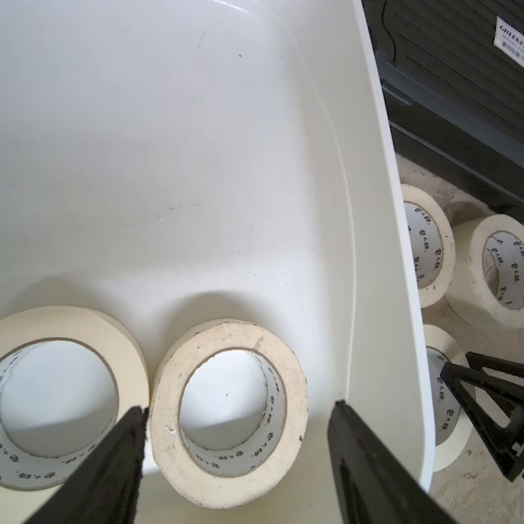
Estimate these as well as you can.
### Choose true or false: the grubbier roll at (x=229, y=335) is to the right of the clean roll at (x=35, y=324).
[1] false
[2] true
[2]

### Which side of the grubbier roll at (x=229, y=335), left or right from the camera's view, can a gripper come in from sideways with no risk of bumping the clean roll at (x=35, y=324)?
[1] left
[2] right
[2]

